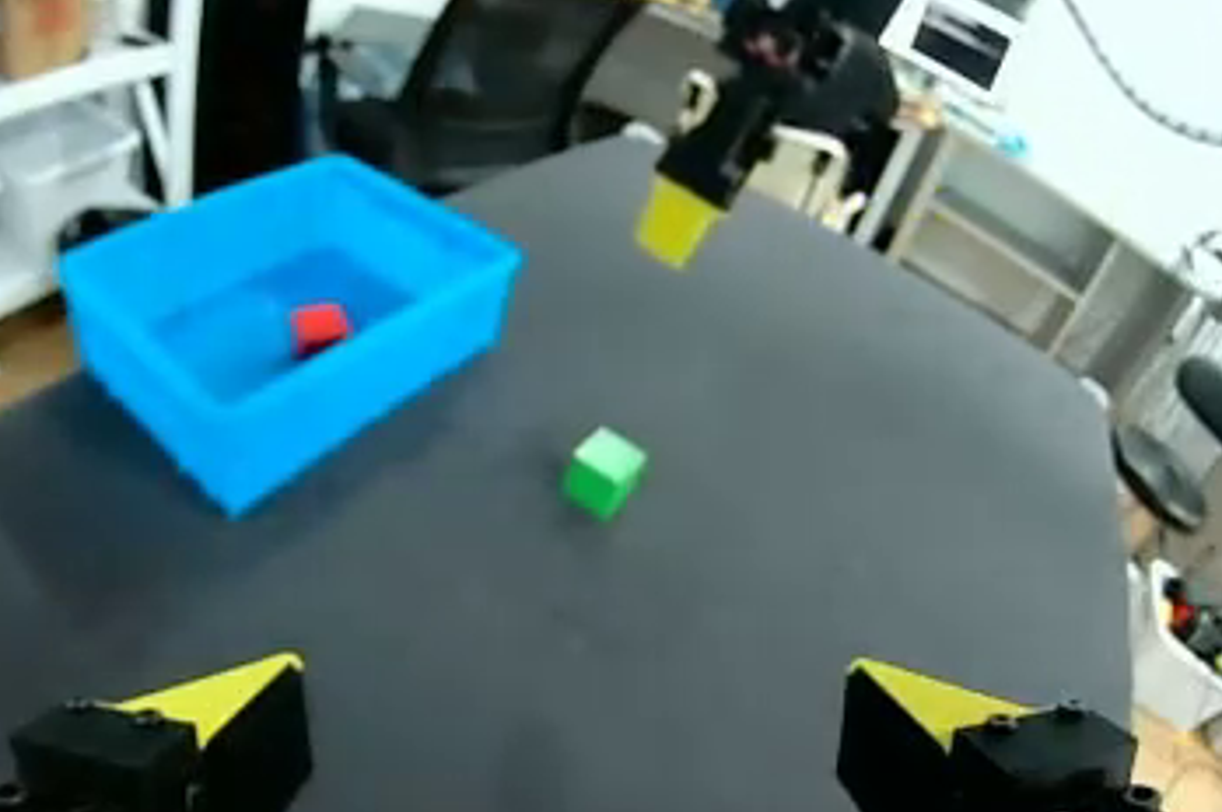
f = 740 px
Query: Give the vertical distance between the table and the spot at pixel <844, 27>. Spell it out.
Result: twenty-seven centimetres
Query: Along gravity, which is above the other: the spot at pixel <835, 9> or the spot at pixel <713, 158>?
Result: the spot at pixel <835, 9>
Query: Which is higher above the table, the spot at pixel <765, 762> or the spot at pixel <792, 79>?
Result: the spot at pixel <792, 79>
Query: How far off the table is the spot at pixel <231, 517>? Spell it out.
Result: zero centimetres
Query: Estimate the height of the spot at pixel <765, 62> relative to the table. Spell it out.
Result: twenty-five centimetres
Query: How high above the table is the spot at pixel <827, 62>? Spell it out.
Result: twenty-six centimetres
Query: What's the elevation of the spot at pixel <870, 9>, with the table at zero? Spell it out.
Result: twenty-eight centimetres
